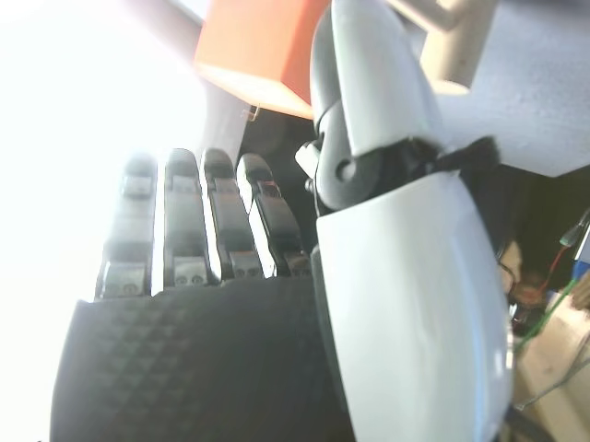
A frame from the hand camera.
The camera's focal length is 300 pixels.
How far into the scene is the spot at (486, 14), counting from the camera?
=> 17.4 centimetres
the camera and the spot at (436, 16) more than 40 centimetres apart? (Y/N)
=> N
Report the depth value at the spot at (433, 74).
=> 18.9 centimetres
State how much farther from the camera the spot at (453, 126) is than the spot at (248, 14).
=> 23.8 centimetres
The spot at (248, 62) or the spot at (452, 18): which one is nearer the camera?
=> the spot at (452, 18)
